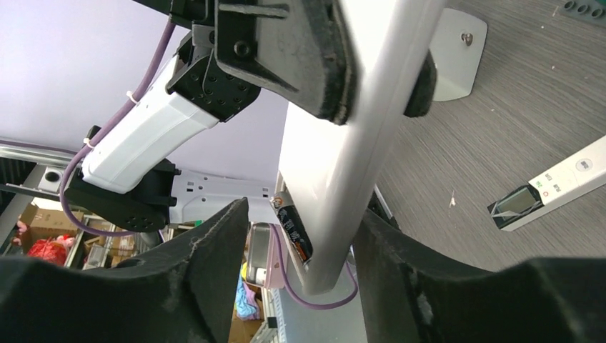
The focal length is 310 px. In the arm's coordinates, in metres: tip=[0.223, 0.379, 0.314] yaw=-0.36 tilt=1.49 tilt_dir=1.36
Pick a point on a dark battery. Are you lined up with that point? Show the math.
Dark battery: at (283, 204)
Going straight down, the gripper lands at: (298, 207)
Error right in the picture ≈ 0.000 m
Error up in the picture ≈ 0.000 m
Picture right, in the arm's axes = (cos(yaw), sin(yaw)) = (cos(-0.36), sin(-0.36)) = (0.936, -0.352)
Picture up, in the arm's axes = (-sin(yaw), cos(yaw)) = (0.352, 0.936)
Move = error right · picture right + error up · picture up = 0.000 · (0.936, -0.352) + 0.000 · (0.352, 0.936) = (0.000, 0.000) m
Goal = tip + move = (0.223, 0.379) + (0.000, 0.000) = (0.223, 0.379) m
Distance to move = √(0.000² + 0.000²) = 0.000 m
Lined up (within 0.02 m)? 0.000 < 0.02, so yes
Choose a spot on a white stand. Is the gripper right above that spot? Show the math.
White stand: at (459, 36)
Going straight down, the gripper lands at: (298, 207)
Error right in the picture ≈ -0.009 m, ignoring height (the point only appears right of the landing spot because of the viewpoint)
Error up in the picture ≈ 0.297 m
Picture right, in the arm's axes = (cos(yaw), sin(yaw)) = (cos(-0.36), sin(-0.36)) = (0.936, -0.352)
Picture up, in the arm's axes = (-sin(yaw), cos(yaw)) = (0.352, 0.936)
Move = error right · picture right + error up · picture up = -0.009 · (0.936, -0.352) + 0.297 · (0.352, 0.936) = (0.096, 0.281) m
Goal = tip + move = (0.223, 0.379) + (0.096, 0.281) = (0.319, 0.660) m
Distance to move = √(0.096² + 0.281²) = 0.297 m
Lined up (within 0.02 m)? 0.297 ≥ 0.02, so no
